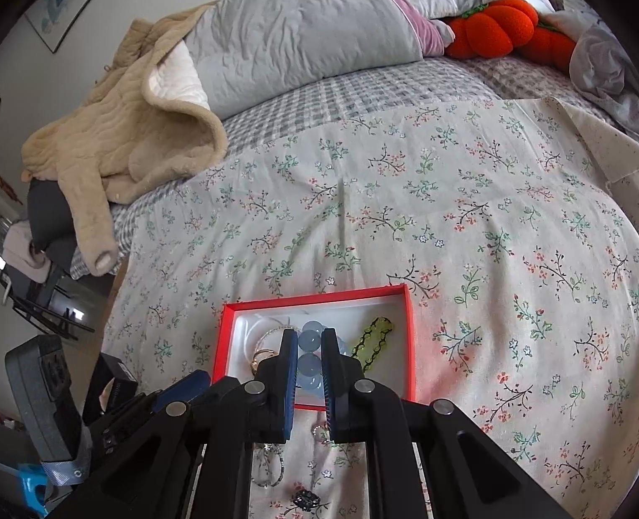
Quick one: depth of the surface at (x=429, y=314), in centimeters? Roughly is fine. About 22 centimeters
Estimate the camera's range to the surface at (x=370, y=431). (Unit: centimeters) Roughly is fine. About 6 centimeters
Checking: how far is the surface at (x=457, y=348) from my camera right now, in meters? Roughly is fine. About 0.19 meters
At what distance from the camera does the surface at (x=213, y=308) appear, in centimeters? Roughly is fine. About 32 centimeters
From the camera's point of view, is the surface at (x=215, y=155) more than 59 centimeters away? No
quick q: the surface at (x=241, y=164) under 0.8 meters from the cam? Yes
